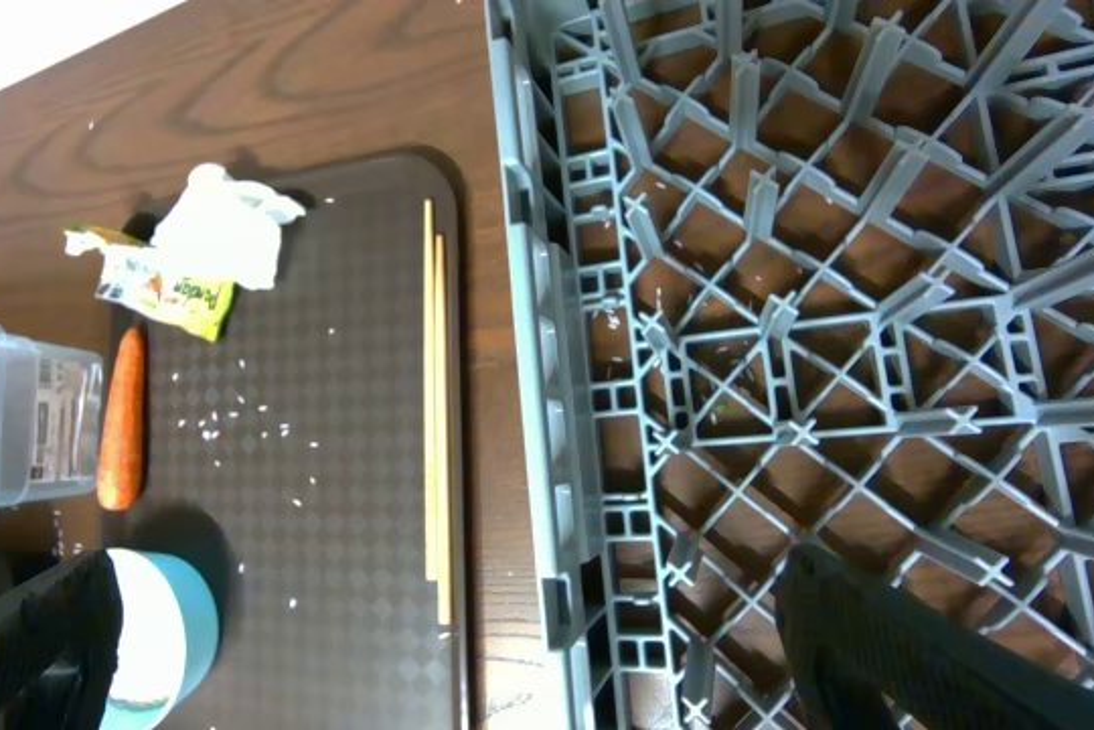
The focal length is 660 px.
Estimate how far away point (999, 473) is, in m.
0.287
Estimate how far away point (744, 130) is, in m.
0.333
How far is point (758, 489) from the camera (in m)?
0.336
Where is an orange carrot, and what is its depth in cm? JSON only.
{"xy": [120, 469], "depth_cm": 48.4}
